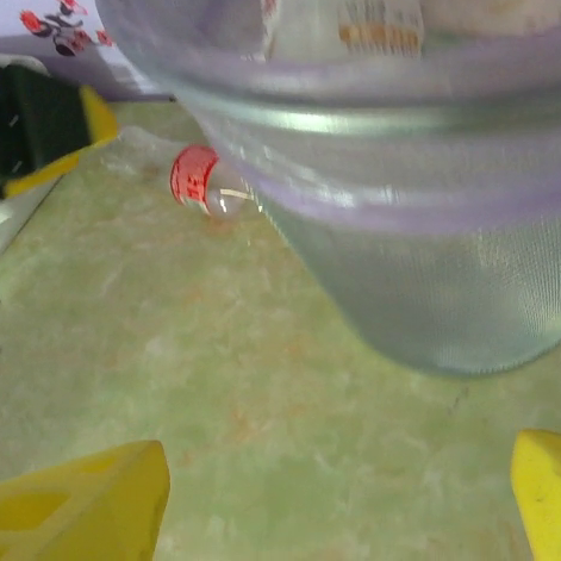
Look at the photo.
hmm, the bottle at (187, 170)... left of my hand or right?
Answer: left
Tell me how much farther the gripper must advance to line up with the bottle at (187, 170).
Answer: 35.7 cm
